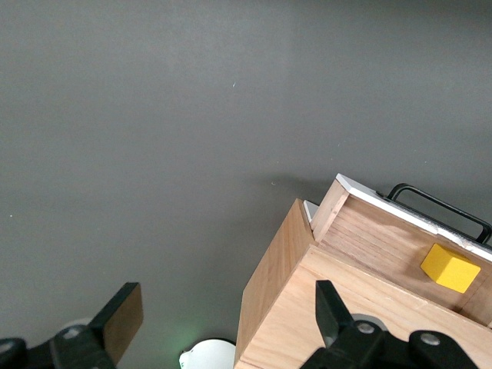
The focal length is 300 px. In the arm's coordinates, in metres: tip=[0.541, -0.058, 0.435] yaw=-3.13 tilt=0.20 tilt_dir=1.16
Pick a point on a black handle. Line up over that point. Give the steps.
Black handle: at (457, 211)
Where the gripper would land: (261, 159)
Gap right in the image ≈ 0.295 m
Gap up in the image ≈ -0.051 m
Image right, in the arm's axes = (cos(yaw), sin(yaw)) = (cos(-3.13), sin(-3.13)) = (-1.000, -0.012)
Image up, in the arm's axes = (-sin(yaw), cos(yaw)) = (0.012, -1.000)
Move = gap right · image right + gap up · image up = 0.295 · (-1.000, -0.012) + (-0.051) · (0.012, -1.000) = (-0.296, 0.047) m
Target = tip + move = (0.541, -0.058) + (-0.296, 0.047) = (0.245, -0.011) m
Distance to move = √((-0.296)² + 0.047²) = 0.300 m
Lined up before moving (within 0.02 m)? 0.300 ≥ 0.02, so no
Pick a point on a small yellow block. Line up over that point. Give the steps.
Small yellow block: at (450, 269)
Where the gripper would land: (261, 159)
Gap right in the image ≈ 0.291 m
Gap up in the image ≈ -0.140 m
Image right, in the arm's axes = (cos(yaw), sin(yaw)) = (cos(-3.13), sin(-3.13)) = (-1.000, -0.012)
Image up, in the arm's axes = (-sin(yaw), cos(yaw)) = (0.012, -1.000)
Move = gap right · image right + gap up · image up = 0.291 · (-1.000, -0.012) + (-0.140) · (0.012, -1.000) = (-0.293, 0.137) m
Target = tip + move = (0.541, -0.058) + (-0.293, 0.137) = (0.248, 0.079) m
Distance to move = √((-0.293)² + 0.137²) = 0.323 m
Lined up before moving (within 0.02 m)? 0.323 ≥ 0.02, so no
